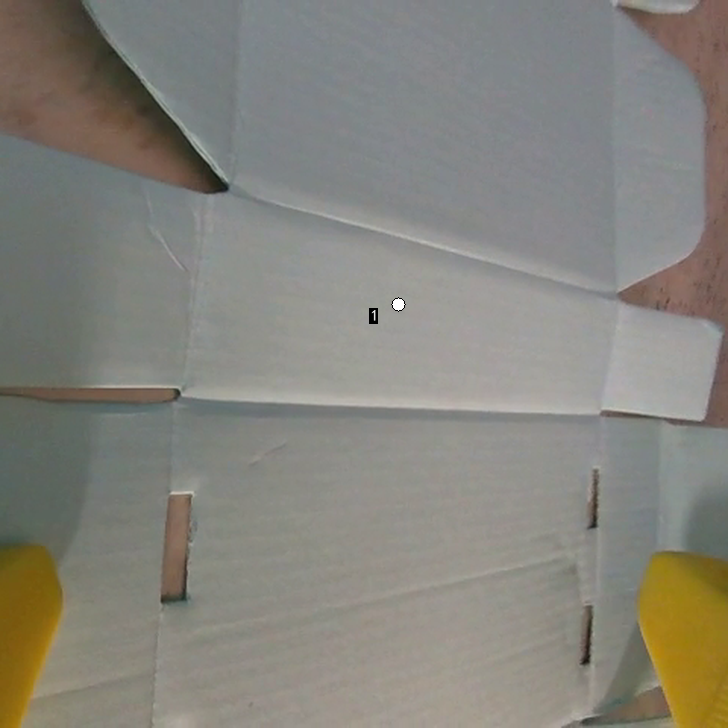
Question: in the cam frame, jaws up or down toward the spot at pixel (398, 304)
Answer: Up

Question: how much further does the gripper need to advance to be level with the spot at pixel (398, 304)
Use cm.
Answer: 6.8 cm

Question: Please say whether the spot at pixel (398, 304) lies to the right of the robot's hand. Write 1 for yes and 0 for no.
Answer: 1

